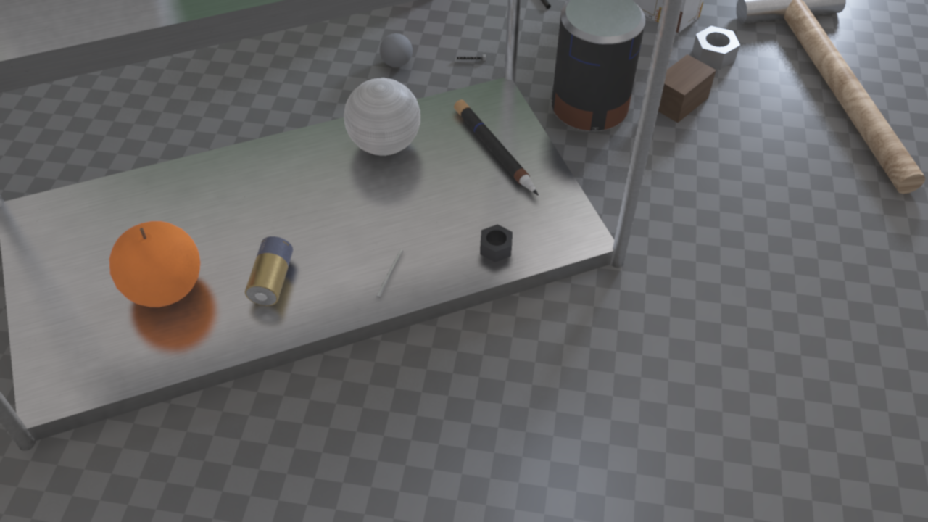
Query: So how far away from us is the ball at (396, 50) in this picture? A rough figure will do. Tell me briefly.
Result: 910 mm or so.
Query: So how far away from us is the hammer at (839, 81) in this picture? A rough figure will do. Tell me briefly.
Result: 893 mm or so.
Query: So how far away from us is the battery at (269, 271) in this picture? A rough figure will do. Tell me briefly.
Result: 715 mm or so.
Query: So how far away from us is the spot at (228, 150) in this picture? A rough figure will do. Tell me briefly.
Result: 833 mm or so.
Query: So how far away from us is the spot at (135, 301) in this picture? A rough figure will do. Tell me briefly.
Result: 697 mm or so.
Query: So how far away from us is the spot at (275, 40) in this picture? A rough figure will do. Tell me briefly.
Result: 960 mm or so.
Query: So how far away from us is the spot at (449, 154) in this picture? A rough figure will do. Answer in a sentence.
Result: It's about 832 mm away.
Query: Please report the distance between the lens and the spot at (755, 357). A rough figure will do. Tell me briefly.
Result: Around 719 mm.
